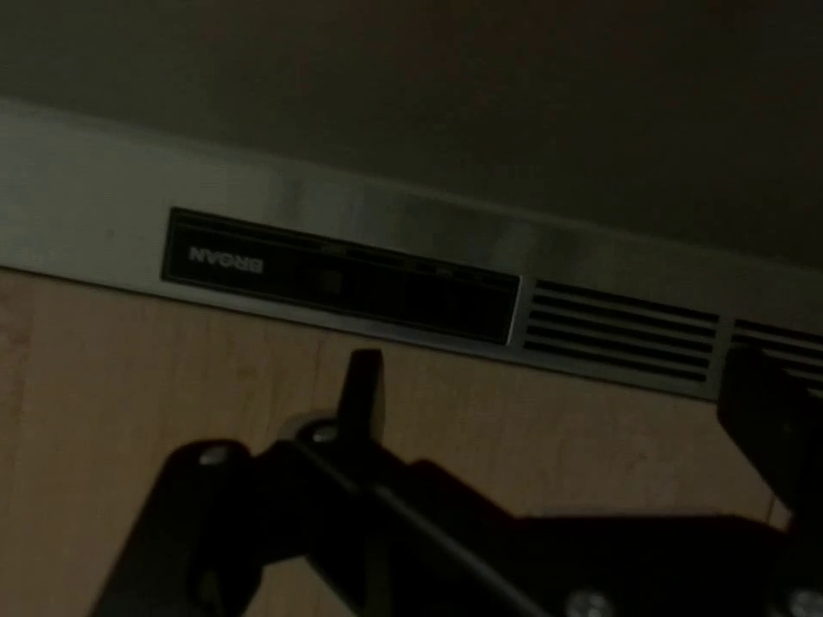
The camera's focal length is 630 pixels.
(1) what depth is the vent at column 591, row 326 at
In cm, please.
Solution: ~26.4 cm
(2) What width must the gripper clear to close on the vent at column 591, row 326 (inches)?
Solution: ~1.2 in
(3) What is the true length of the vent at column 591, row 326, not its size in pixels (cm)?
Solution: ~8.1 cm
